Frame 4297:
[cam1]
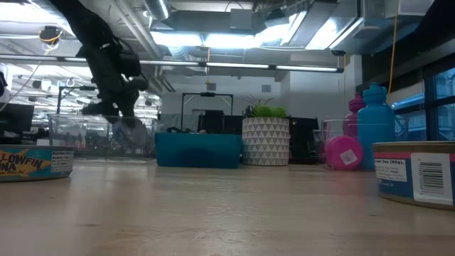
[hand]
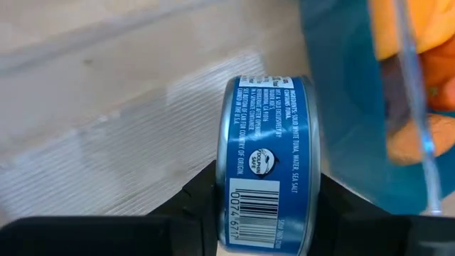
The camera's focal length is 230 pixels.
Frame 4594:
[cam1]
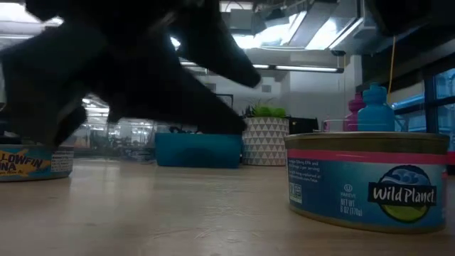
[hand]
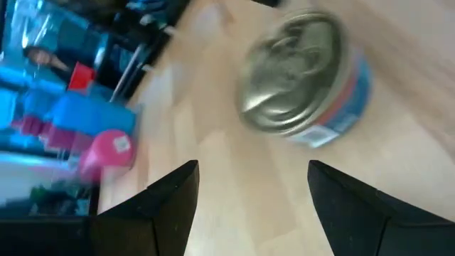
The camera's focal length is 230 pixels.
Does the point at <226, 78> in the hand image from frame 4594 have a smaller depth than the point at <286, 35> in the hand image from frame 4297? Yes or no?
no
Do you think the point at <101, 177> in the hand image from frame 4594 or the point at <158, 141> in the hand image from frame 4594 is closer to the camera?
the point at <158, 141> in the hand image from frame 4594
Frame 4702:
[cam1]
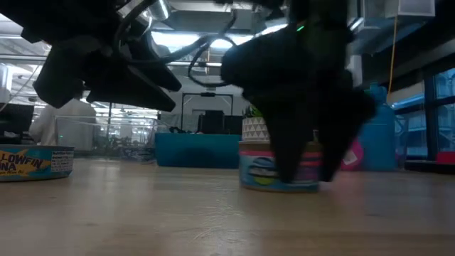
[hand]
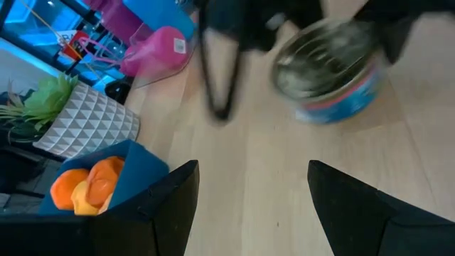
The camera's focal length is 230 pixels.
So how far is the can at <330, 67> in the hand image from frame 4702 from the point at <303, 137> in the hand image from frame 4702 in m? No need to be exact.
0.08 m
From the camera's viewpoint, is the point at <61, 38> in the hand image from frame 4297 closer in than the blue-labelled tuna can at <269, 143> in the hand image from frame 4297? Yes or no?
no
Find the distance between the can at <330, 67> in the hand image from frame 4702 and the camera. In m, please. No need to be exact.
0.18 m
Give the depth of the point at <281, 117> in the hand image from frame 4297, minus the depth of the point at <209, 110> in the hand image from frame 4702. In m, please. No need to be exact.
-0.27 m
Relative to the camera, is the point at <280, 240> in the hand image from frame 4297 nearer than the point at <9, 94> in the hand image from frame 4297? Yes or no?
yes
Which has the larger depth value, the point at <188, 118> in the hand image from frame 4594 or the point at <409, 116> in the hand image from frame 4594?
the point at <188, 118> in the hand image from frame 4594
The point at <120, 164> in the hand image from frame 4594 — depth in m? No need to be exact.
0.43 m
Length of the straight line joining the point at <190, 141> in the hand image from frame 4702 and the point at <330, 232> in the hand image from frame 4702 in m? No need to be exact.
0.27 m
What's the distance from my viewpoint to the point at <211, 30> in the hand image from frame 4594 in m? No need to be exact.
0.39 m
